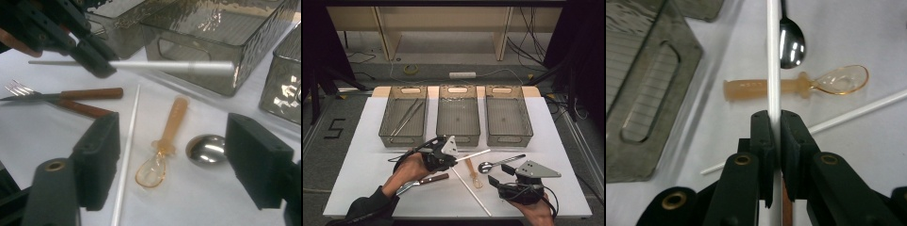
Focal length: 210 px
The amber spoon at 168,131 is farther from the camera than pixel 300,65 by 5.1 centimetres.
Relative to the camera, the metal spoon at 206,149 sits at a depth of 21.9 centimetres.
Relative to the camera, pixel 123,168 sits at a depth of 22.3 centimetres.
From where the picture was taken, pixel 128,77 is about 33.6 centimetres away.
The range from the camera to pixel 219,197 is 18.8 centimetres.
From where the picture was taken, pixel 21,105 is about 32.4 centimetres away.
